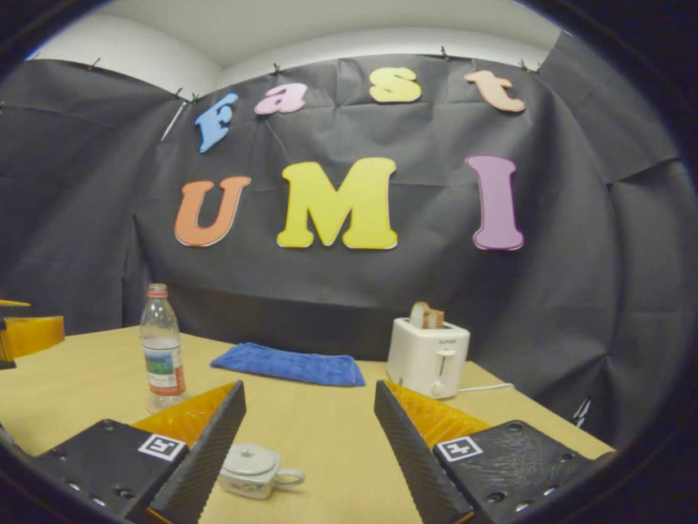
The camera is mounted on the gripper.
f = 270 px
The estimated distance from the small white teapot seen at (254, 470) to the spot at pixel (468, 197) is 78 cm.
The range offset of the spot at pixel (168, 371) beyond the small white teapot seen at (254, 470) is 13 cm.
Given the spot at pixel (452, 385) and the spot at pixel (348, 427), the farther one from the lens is the spot at pixel (452, 385).
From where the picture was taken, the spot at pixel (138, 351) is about 51 cm away.
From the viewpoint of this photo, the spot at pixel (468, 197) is 68 cm away.
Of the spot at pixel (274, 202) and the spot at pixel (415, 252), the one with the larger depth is the spot at pixel (274, 202).
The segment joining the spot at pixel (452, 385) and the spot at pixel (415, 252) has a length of 40 cm.
